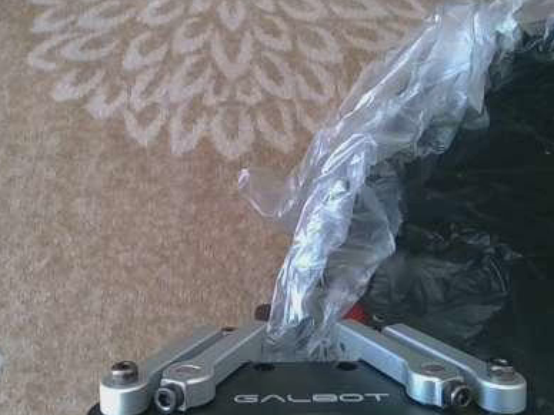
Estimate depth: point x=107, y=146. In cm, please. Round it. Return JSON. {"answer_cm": 52}
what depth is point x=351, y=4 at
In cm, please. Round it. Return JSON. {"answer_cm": 60}
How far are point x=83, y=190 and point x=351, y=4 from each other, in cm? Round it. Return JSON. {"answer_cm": 34}
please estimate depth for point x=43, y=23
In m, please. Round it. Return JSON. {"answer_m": 0.57}
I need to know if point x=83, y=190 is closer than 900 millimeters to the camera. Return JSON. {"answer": true}
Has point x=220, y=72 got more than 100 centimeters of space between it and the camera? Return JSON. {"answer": false}
